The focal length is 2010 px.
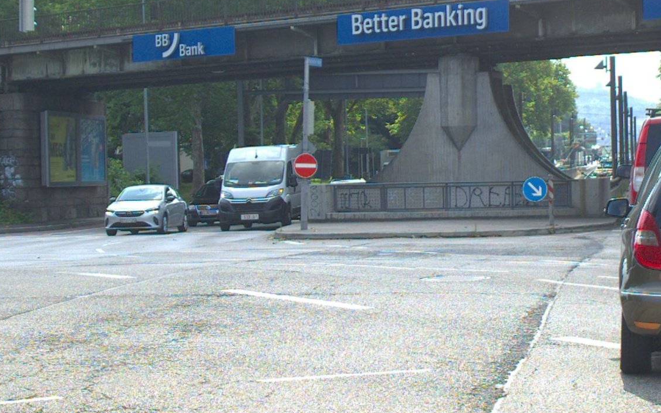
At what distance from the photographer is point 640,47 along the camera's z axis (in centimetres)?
6306

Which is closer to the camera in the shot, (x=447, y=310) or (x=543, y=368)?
(x=543, y=368)

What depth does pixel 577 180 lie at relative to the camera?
59.3 m

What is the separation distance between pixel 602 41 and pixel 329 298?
136ft

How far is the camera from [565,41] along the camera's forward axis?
59.8 metres

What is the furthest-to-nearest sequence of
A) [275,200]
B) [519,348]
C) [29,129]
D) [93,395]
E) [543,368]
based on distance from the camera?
[29,129], [275,200], [519,348], [543,368], [93,395]

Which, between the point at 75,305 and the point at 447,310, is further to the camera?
the point at 75,305

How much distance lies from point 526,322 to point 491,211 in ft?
123

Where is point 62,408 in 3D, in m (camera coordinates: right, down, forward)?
(-1.72, 1.29, 12.92)

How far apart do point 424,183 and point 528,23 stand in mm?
5560

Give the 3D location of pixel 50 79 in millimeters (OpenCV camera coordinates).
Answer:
(-10795, -4861, 77641)

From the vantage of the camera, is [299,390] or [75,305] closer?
[299,390]

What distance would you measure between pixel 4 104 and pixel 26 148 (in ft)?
5.92

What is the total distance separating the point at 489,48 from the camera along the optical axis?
203ft

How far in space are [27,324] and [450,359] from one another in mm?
5011

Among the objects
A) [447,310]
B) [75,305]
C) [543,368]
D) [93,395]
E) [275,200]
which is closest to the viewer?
[93,395]

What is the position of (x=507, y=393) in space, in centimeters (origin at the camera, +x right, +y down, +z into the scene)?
(120, 126, 1360)

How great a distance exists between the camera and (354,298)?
20848 millimetres

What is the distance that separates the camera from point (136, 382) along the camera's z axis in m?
14.3

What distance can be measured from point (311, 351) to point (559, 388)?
2.83 m

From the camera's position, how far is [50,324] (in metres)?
18.5

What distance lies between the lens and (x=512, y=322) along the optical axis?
18074 mm

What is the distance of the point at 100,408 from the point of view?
12837mm
